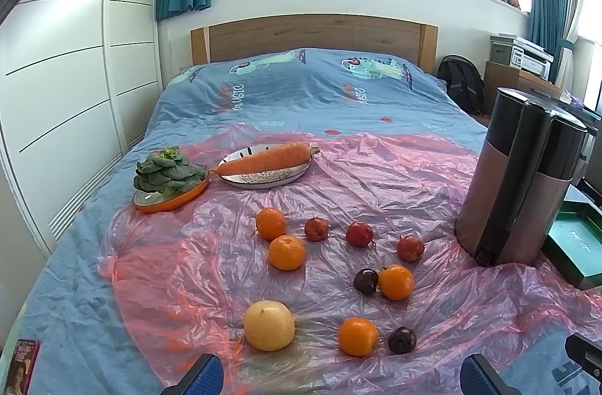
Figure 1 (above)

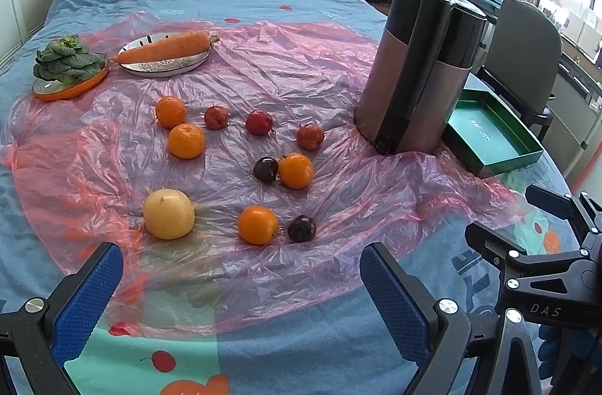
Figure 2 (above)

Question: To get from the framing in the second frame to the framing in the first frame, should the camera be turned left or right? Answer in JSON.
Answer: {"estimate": "left"}

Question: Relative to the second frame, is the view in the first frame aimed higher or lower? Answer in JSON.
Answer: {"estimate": "higher"}

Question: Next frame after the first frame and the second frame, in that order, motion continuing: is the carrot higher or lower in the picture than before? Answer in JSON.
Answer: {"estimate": "higher"}

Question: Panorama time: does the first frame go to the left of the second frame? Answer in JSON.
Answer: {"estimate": "yes"}

